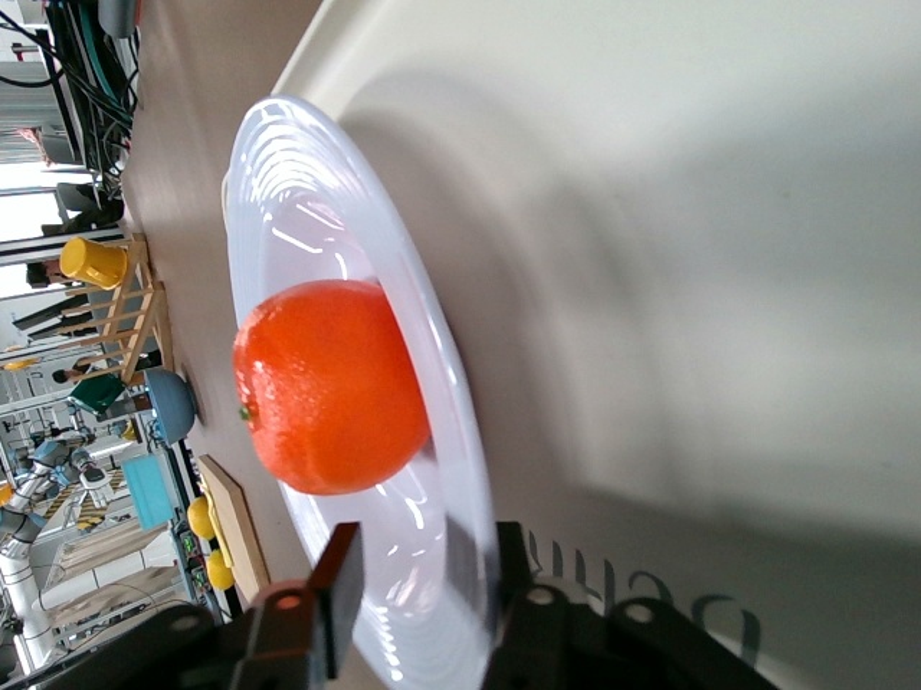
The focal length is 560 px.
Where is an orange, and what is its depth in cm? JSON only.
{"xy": [333, 390], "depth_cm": 16.1}
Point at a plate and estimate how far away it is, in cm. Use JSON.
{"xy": [289, 216], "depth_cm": 21.7}
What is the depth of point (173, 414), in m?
0.913
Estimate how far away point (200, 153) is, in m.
0.450
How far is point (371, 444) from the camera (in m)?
0.169
